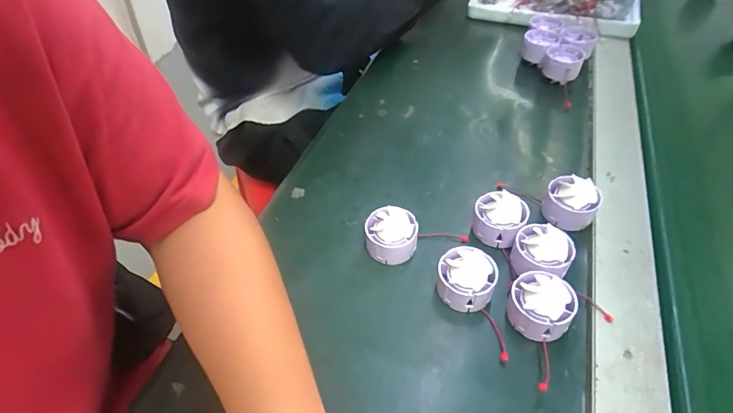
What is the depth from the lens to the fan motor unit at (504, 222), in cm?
37.3
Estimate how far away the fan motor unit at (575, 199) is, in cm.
38.1
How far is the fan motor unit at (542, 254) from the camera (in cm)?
34.4
